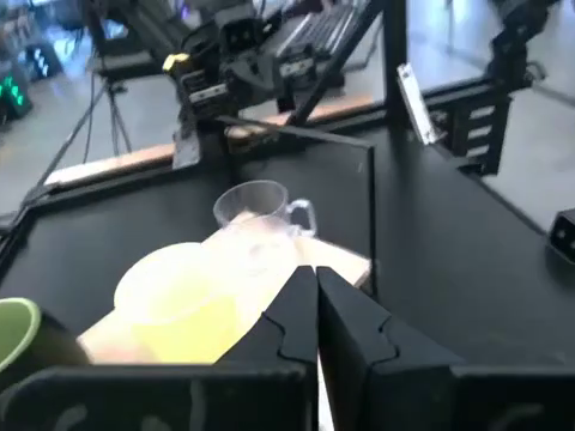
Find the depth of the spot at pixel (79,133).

3.56 m

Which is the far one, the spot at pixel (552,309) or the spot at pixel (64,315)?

the spot at pixel (64,315)

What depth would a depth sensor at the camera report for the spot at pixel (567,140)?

2.22 m

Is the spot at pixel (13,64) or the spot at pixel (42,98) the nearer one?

the spot at pixel (13,64)

